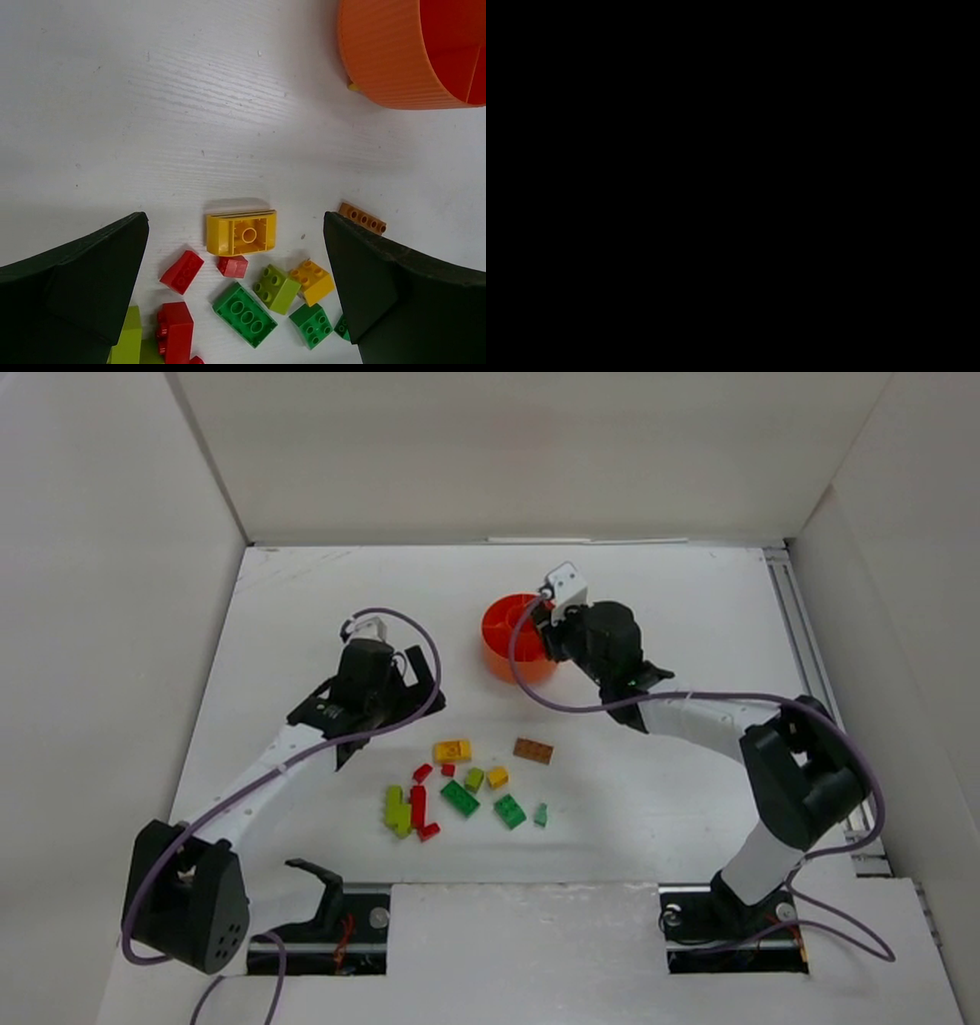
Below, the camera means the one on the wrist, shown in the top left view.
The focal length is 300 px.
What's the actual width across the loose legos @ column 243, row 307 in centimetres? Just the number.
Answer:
3.2
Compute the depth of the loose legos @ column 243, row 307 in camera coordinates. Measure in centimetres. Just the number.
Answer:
26.8
